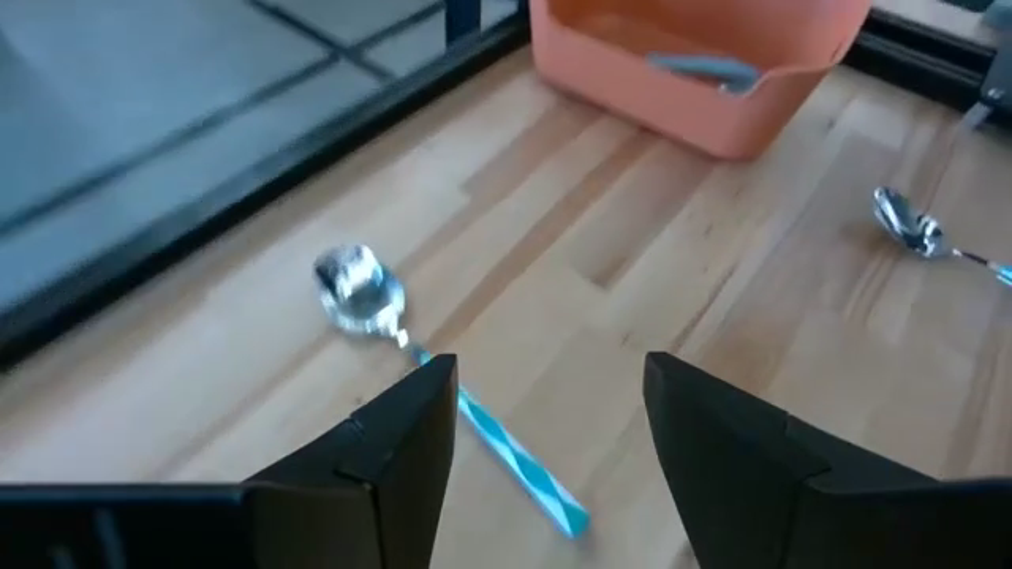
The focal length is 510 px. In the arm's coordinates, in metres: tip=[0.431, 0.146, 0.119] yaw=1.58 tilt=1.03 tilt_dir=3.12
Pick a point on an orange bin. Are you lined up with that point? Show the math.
Orange bin: at (788, 37)
Where the gripper would land if lowered straight down: (519, 528)
Gap right in the image ≈ 0.196 m
Gap up in the image ≈ 0.319 m
Image right, in the arm's axes = (cos(yaw), sin(yaw)) = (cos(1.58), sin(1.58)) = (-0.009, 1.000)
Image up, in the arm's axes = (-sin(yaw), cos(yaw)) = (-1.000, -0.009)
Move = gap right * image right + gap up * image up = 0.196 * (-0.009, 1.000) + 0.319 * (-1.000, -0.009) = (-0.321, 0.193) m
New position = tip + move = (0.431, 0.146) + (-0.321, 0.193) = (0.110, 0.339) m
Length of the move = sqrt((-0.321)^2 + 0.193^2) = 0.375 m
Lined up (within 0.02 m)? 0.375 >= 0.02, so no
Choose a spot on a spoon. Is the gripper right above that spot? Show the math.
Spoon: at (364, 299)
Where the gripper would land if lowered straight down: (519, 528)
Gap right in the image ≈ -0.076 m
Gap up in the image ≈ 0.101 m
Image right, in the arm's axes = (cos(yaw), sin(yaw)) = (cos(1.58), sin(1.58)) = (-0.009, 1.000)
Image up, in the arm's axes = (-sin(yaw), cos(yaw)) = (-1.000, -0.009)
Move = gap right * image right + gap up * image up = -0.076 * (-0.009, 1.000) + 0.101 * (-1.000, -0.009) = (-0.100, -0.077) m
New position = tip + move = (0.431, 0.146) + (-0.100, -0.077) = (0.331, 0.069) m
Length of the move = sqrt((-0.100)^2 + (-0.077)^2) = 0.126 m
Lined up (within 0.02 m)? 0.126 >= 0.02, so no
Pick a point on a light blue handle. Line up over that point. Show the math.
Light blue handle: at (571, 516)
Where the gripper would land if lowered straight down: (519, 528)
Gap right in the image ≈ 0.020 m
Gap up in the image ≈ 0.003 m
Image right, in the arm's axes = (cos(yaw), sin(yaw)) = (cos(1.58), sin(1.58)) = (-0.009, 1.000)
Image up, in the arm's axes = (-sin(yaw), cos(yaw)) = (-1.000, -0.009)
Move = gap right * image right + gap up * image up = 0.020 * (-0.009, 1.000) + 0.003 * (-1.000, -0.009) = (-0.003, 0.020) m
New position = tip + move = (0.431, 0.146) + (-0.003, 0.020) = (0.428, 0.166) m
Length of the move = sqrt((-0.003)^2 + 0.020^2) = 0.02022 m
Already lined up (within 0.02 m)? 0.02022 >= 0.02, so no
